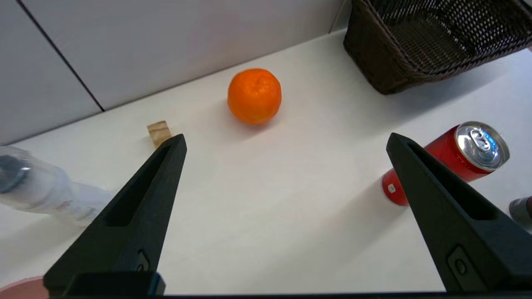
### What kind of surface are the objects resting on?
A plain white tabletop

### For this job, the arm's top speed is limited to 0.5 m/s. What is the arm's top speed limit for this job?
0.5 m/s

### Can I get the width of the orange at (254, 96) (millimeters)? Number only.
72

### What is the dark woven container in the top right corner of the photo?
Basket

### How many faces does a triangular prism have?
A triangular prism has five faces.

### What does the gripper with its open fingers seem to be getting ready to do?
Pick up an object

